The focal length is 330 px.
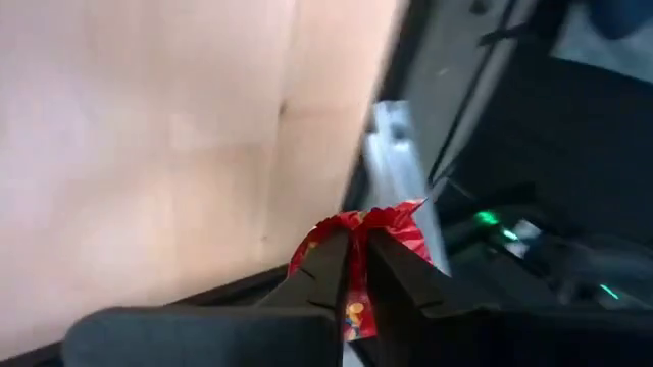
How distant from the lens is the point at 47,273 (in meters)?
0.12

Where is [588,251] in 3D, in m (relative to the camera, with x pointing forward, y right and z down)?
(0.304, 0.242, 0.061)

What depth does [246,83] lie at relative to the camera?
121 mm

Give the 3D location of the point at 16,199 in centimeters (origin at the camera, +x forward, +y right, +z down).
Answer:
(10.1, -9.7, 0.4)

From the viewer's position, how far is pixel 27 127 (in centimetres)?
9.2

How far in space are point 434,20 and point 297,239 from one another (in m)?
0.13

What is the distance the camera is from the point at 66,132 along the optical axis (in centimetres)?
9.8

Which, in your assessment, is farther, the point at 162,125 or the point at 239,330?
the point at 162,125

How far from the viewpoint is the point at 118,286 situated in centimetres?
14.3

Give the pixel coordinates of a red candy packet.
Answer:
[351, 267]

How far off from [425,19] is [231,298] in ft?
0.56

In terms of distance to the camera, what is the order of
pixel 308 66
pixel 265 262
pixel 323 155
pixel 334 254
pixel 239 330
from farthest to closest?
pixel 265 262, pixel 323 155, pixel 308 66, pixel 334 254, pixel 239 330

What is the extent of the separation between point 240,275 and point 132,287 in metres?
0.06

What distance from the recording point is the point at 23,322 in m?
0.13

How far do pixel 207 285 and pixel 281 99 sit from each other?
108 mm

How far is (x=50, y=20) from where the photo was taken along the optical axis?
8.2 cm

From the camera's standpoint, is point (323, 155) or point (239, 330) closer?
point (239, 330)

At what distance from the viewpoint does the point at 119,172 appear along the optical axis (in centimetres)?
11.4
